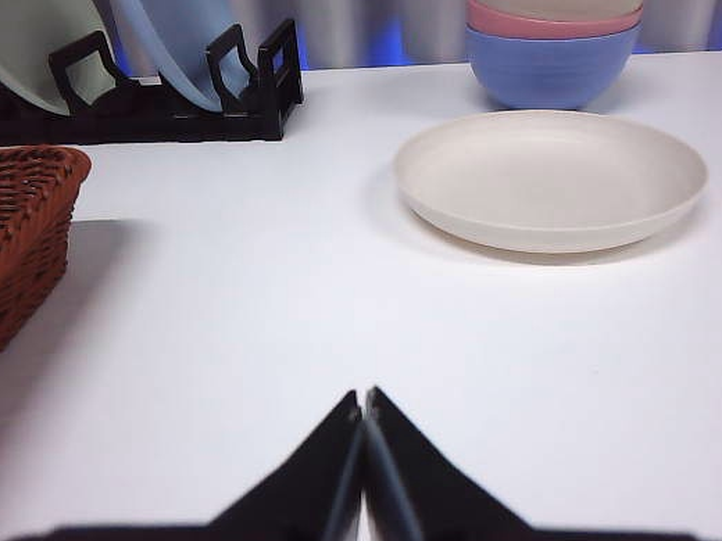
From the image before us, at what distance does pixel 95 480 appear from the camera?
0.255 m

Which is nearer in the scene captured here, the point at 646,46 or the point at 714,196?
the point at 714,196

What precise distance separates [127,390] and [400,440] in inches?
9.12

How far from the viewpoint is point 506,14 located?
506 millimetres

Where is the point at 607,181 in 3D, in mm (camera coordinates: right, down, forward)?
(174, -63, 444)

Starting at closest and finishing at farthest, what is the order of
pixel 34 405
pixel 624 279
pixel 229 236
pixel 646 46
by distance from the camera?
pixel 34 405, pixel 624 279, pixel 229 236, pixel 646 46

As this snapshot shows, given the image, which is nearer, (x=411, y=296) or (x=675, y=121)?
(x=411, y=296)

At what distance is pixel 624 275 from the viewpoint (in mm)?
356

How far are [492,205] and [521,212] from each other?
22 millimetres

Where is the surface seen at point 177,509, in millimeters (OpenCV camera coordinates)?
(-71, 93, 241)

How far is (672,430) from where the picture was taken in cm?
25.8

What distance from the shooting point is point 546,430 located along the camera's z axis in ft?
0.863

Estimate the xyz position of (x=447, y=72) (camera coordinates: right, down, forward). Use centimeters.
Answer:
(10.0, -22.7, 72.6)

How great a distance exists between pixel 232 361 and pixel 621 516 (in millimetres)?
187

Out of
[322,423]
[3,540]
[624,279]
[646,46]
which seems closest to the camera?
[322,423]

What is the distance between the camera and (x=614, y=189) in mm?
433

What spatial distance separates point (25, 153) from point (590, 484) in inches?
14.14

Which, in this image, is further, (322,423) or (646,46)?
(646,46)

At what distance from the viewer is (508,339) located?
315mm

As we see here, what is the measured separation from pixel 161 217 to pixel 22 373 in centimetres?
16.9

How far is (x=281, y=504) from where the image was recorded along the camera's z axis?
8.3 centimetres

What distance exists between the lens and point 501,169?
0.472 m

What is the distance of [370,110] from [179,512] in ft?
1.547
